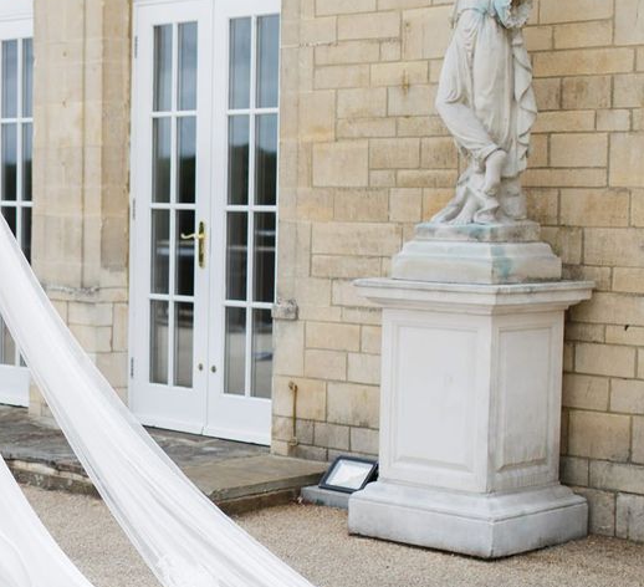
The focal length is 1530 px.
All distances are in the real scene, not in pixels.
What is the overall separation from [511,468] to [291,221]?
6.20 feet

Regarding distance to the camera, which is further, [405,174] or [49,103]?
[49,103]

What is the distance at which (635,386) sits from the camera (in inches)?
244

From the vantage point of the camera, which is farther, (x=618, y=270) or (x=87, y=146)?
(x=87, y=146)

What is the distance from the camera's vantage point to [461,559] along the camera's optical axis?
5857 mm

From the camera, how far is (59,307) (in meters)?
8.53

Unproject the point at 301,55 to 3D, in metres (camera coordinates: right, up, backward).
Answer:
(-0.10, 1.13, -7.31)

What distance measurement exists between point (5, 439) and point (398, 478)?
8.30 ft

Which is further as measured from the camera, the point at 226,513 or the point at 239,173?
the point at 239,173

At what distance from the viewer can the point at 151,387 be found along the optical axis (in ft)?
27.6

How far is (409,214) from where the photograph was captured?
22.6ft

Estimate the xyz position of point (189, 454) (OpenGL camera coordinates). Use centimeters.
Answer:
(-65, -79, -749)

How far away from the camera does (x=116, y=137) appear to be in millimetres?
8330

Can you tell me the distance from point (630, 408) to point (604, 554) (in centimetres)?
61

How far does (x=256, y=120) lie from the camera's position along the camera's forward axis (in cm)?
785

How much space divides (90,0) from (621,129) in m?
3.36

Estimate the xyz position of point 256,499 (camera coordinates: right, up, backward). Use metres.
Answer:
(-0.29, -0.91, -6.75)

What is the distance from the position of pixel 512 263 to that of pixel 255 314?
217 centimetres

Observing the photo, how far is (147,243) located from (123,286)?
0.91ft

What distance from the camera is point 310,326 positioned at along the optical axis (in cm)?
729

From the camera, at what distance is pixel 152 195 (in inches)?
328
